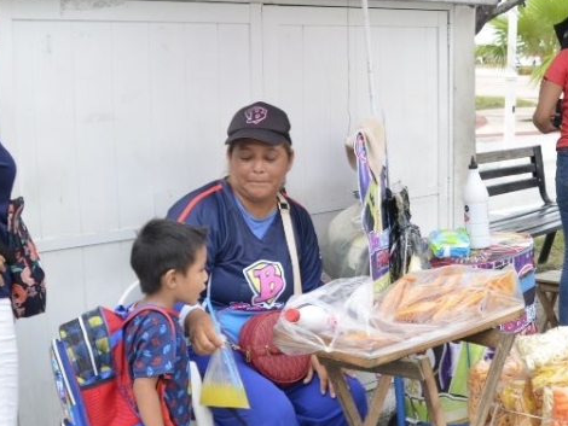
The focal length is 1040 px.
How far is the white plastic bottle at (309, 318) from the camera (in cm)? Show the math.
Edge pixels: (284, 309), (336, 328)
True size ≈ 16.8 cm
Size in the image = √((336 - 284)² + (328 - 309)²) = 55 px
Depth = focal length · true size / size in the image = 1040 · 16.8 / 55 = 317.7 cm
